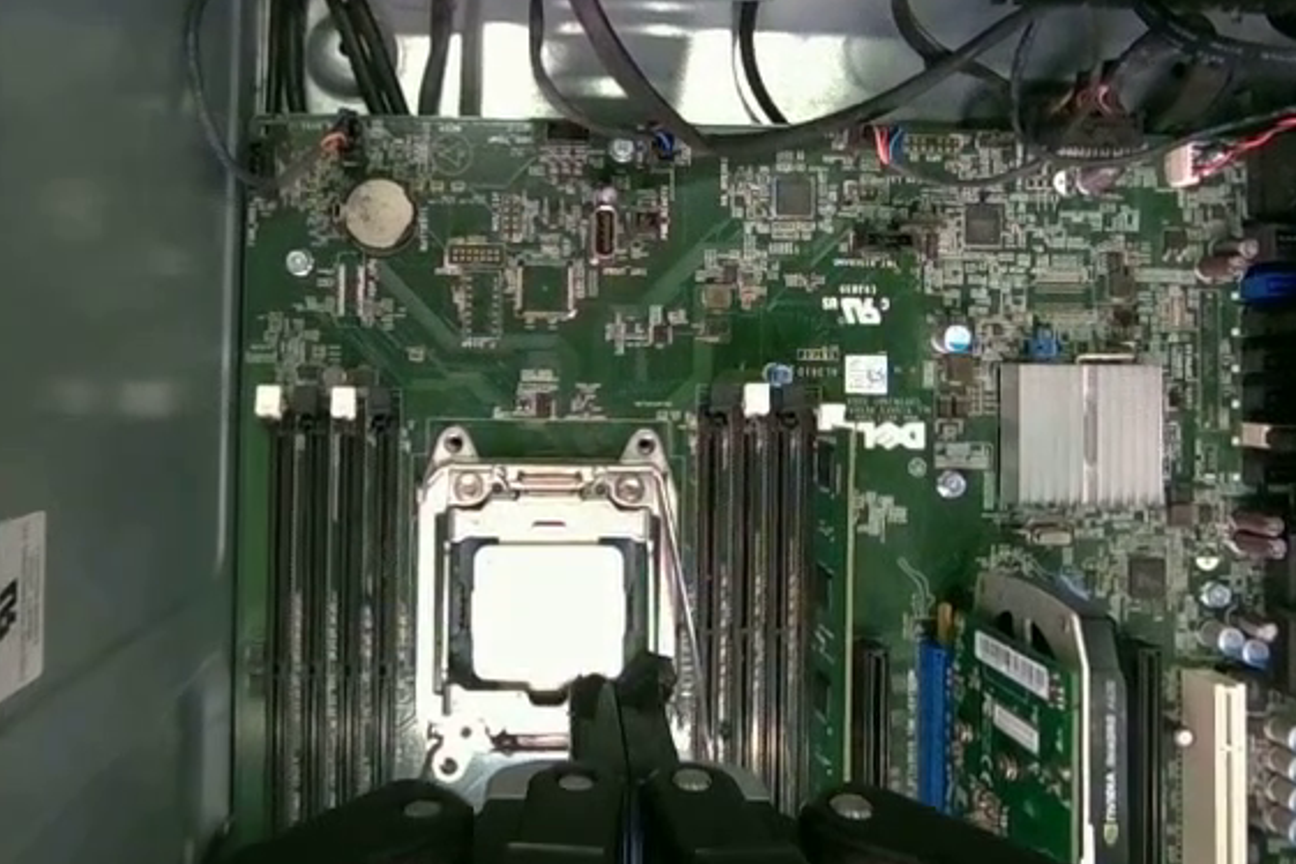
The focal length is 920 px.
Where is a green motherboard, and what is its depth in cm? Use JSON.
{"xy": [800, 326], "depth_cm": 27.6}
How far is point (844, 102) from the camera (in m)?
0.29
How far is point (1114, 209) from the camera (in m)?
0.28
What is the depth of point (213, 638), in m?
0.26
